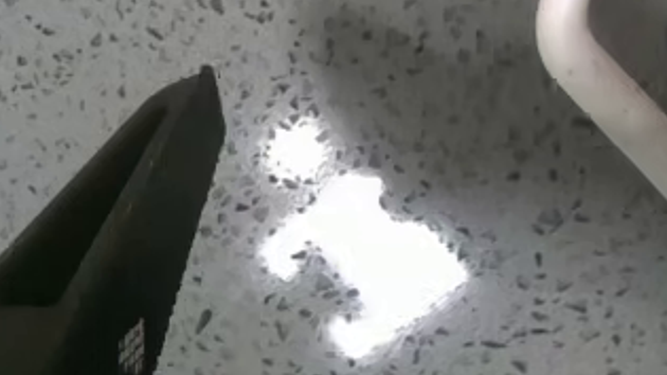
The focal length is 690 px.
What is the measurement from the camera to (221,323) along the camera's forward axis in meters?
0.18

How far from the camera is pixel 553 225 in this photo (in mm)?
154

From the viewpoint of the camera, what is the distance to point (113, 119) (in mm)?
178

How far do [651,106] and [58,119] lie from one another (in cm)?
14.2

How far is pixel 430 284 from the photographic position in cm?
16.6

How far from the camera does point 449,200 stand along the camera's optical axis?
159mm

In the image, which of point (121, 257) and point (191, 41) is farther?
point (191, 41)

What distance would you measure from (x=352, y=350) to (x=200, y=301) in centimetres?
4.1

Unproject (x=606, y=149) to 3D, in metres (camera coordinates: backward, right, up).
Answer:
(-0.147, 0.061, 0.008)

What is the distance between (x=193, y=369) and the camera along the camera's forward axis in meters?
0.19

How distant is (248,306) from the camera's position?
0.18m

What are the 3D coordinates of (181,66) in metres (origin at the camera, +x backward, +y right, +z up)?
(-0.169, -0.036, 0.029)

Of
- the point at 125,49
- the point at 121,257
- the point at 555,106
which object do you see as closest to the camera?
the point at 121,257

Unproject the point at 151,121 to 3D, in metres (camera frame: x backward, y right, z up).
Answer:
(-0.112, -0.028, 0.011)

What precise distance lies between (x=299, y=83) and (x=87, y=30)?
0.181 feet

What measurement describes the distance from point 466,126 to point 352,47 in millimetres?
32

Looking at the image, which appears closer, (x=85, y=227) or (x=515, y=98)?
(x=85, y=227)

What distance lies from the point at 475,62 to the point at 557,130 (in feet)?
0.08

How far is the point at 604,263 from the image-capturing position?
15.3cm

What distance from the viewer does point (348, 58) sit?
0.517 ft

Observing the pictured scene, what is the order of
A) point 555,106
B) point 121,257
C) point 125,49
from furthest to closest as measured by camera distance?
point 125,49, point 555,106, point 121,257
